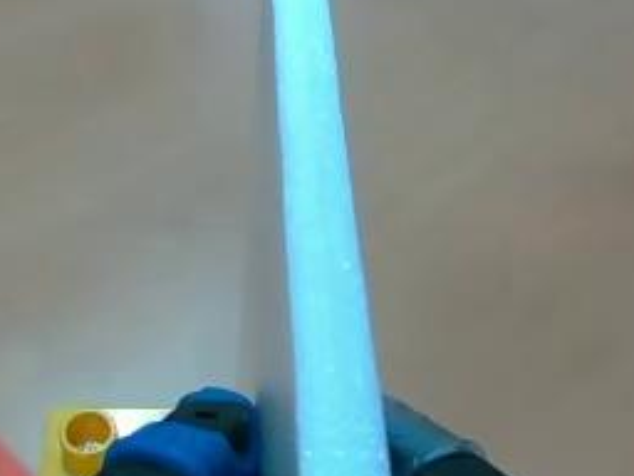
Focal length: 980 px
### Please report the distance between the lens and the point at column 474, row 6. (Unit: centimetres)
53

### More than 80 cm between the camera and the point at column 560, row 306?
nope

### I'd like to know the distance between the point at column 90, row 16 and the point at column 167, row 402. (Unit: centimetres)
24

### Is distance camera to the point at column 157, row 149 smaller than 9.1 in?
nope

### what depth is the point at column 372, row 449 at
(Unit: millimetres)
84

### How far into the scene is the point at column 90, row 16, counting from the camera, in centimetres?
48

